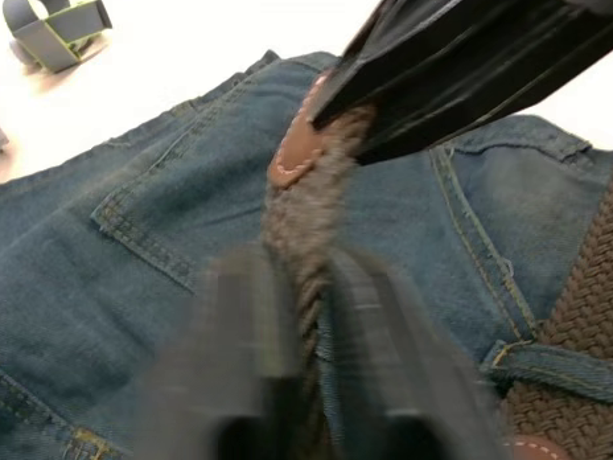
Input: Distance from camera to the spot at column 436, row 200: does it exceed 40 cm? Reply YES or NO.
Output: NO
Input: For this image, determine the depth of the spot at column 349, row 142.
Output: 10.6 cm
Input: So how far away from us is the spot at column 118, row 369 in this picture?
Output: 20.7 cm
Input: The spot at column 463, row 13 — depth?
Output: 9.9 cm
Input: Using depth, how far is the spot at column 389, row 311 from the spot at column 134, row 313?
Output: 17.8 cm
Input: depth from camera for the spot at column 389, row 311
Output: 7.2 cm
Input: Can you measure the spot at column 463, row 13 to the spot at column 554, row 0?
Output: 1.9 cm
